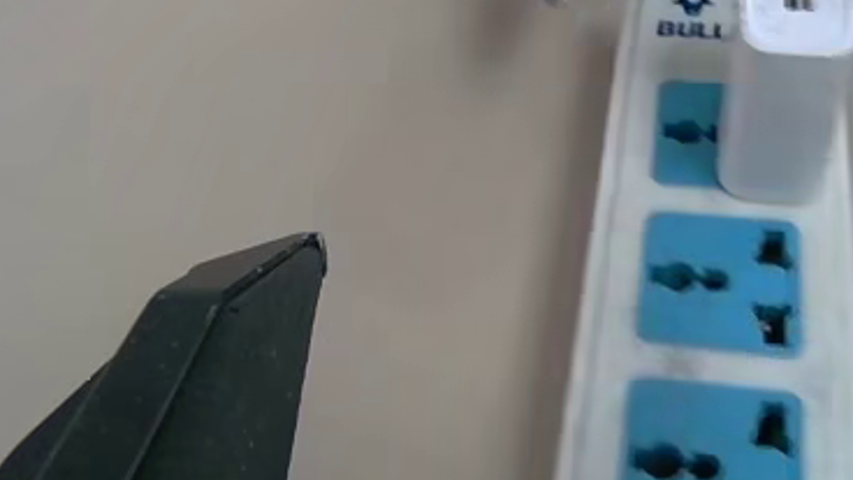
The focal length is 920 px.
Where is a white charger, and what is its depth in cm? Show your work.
Position in the image: (793, 59)
Endpoints: (730, 59), (850, 72)
Span in the image = √((850 - 730)² + (72 - 59)²) = 121 px
True span ≈ 2.3 cm
Distance from the camera = focal length · true span / span in the image = 920 · 2.3 / 121 = 17.5 cm
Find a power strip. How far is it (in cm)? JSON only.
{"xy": [724, 425], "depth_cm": 17.7}
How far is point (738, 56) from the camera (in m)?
0.184
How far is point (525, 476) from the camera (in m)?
0.207
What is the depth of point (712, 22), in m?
0.246
